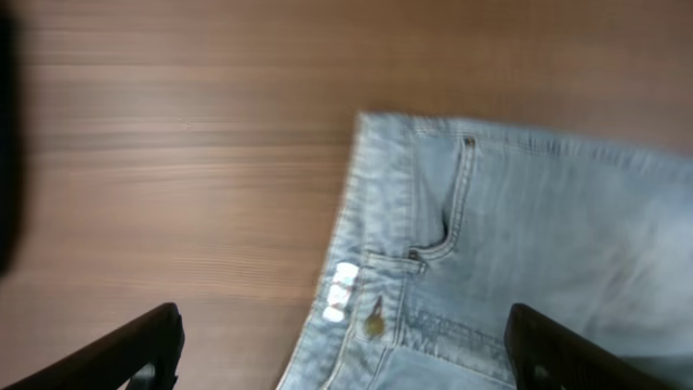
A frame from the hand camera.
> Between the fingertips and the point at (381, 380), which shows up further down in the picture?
the point at (381, 380)
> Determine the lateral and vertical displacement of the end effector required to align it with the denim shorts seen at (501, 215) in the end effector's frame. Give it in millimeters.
right by 141mm, down by 84mm
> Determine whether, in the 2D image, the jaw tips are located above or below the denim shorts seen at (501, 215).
below
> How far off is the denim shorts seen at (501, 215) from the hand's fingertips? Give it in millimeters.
265mm
